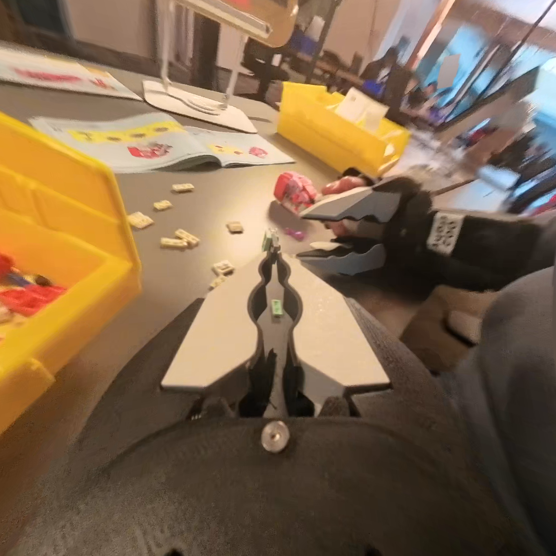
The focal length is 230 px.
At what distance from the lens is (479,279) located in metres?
0.319

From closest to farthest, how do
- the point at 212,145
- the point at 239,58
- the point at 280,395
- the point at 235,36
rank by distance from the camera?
the point at 280,395 < the point at 212,145 < the point at 239,58 < the point at 235,36

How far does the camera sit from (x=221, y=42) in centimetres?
379.7

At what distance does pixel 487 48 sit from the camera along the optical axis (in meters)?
4.195

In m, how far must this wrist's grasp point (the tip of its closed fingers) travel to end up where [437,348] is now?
1.463

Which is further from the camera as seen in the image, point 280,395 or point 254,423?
point 280,395

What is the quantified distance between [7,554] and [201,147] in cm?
39.7

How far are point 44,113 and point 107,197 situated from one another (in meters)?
0.334

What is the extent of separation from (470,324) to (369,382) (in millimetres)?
514

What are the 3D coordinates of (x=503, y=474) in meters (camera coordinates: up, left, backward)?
(-0.144, -0.165, -0.171)

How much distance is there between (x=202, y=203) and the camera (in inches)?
11.34

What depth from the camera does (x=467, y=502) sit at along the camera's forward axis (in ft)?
0.137

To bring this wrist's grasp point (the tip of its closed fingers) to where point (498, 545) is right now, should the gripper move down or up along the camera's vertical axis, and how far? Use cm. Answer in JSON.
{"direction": "down", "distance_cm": 5.9}

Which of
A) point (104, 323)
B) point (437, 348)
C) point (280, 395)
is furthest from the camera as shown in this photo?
point (437, 348)

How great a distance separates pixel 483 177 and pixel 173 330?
1.891 m

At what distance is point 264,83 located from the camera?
244.0 cm

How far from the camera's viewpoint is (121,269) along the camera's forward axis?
0.430ft

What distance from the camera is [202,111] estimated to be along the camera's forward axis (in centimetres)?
49.6

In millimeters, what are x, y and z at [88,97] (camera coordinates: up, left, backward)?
(285, 299, -368)

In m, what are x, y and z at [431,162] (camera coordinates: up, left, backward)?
(0.532, -0.706, -1.076)

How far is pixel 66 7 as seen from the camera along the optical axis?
2448mm

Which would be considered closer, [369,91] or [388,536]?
[388,536]

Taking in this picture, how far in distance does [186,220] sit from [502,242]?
29.0cm

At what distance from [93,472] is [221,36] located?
5404 millimetres

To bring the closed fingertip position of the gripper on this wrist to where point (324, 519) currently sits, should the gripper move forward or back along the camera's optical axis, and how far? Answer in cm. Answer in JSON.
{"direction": "back", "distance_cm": 11.2}

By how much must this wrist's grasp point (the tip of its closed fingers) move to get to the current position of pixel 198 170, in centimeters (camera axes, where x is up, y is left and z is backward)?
(14.2, 11.5, -18.7)

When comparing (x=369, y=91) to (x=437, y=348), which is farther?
(x=369, y=91)
